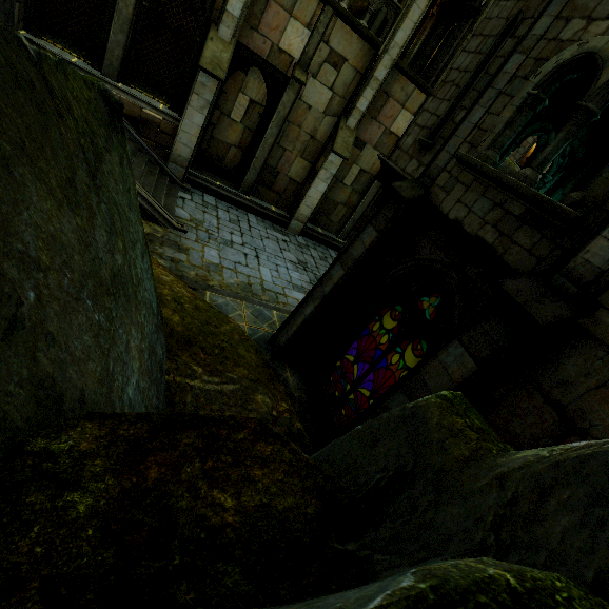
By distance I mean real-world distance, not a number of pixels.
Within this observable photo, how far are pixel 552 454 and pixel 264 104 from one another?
16.3 meters

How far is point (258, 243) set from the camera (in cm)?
1445

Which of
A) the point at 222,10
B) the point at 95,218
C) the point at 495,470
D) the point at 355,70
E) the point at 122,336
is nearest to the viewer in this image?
the point at 495,470

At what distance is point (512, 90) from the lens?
221 inches

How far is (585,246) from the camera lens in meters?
3.92

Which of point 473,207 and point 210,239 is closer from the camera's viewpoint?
point 473,207

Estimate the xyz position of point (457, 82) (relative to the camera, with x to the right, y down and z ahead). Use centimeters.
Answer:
(323, -465, 700)

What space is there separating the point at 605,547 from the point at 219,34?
1605cm

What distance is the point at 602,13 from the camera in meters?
4.65

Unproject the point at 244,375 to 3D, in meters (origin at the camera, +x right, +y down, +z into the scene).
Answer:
(-1.26, 1.52, 7.27)

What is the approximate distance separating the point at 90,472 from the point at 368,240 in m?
6.64

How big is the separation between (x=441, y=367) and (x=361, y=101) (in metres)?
14.1

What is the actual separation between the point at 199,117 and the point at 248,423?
1448 centimetres

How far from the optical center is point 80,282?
2.12 metres

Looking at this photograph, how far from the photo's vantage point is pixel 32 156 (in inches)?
68.8

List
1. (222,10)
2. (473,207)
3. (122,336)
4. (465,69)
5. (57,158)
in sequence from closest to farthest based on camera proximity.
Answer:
1. (57,158)
2. (122,336)
3. (473,207)
4. (465,69)
5. (222,10)

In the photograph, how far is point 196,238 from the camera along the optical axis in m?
12.1

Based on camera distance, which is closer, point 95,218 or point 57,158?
point 57,158

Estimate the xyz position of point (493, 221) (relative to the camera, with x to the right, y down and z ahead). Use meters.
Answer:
(2.99, -1.31, 5.22)

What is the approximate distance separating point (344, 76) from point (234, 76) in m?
4.62

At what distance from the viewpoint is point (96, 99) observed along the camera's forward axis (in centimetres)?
288

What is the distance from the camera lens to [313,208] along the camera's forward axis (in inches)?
666

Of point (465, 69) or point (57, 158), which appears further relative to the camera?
point (465, 69)
